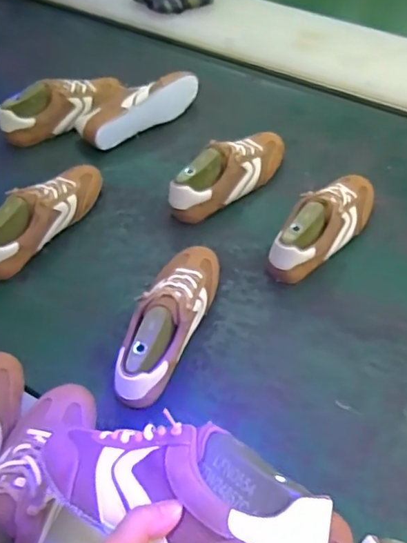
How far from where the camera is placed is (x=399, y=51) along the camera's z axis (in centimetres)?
109.4

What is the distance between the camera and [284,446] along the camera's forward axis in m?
0.64

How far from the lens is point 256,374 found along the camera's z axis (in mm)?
703

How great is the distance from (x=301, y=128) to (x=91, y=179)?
1.440ft

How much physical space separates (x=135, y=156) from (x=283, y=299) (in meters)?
0.42

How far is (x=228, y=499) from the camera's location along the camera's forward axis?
1.139ft

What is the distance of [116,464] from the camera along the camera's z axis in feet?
1.30

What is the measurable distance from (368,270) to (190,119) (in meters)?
0.49

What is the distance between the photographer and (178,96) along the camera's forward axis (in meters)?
1.04

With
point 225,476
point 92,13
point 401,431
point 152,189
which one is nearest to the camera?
point 225,476

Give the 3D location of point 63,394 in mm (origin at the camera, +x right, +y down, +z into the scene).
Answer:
(-154, 135, 589)

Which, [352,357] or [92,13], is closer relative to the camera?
[352,357]

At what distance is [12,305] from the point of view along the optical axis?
2.600 feet

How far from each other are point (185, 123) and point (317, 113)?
280 millimetres

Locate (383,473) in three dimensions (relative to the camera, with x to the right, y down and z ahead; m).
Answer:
(0.213, 0.238, 0.626)

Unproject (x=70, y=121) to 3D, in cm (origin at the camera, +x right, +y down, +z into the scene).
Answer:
(-26.0, -29.5, 103.2)

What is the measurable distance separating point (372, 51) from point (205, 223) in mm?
575

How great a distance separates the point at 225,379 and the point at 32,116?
2.046 feet

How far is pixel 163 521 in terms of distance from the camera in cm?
33.7

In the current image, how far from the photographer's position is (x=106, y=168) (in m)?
0.98

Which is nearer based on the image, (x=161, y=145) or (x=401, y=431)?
(x=401, y=431)

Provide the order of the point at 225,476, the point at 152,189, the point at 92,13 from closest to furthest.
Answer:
the point at 225,476 < the point at 152,189 < the point at 92,13

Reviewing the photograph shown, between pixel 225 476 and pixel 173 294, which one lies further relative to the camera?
pixel 173 294
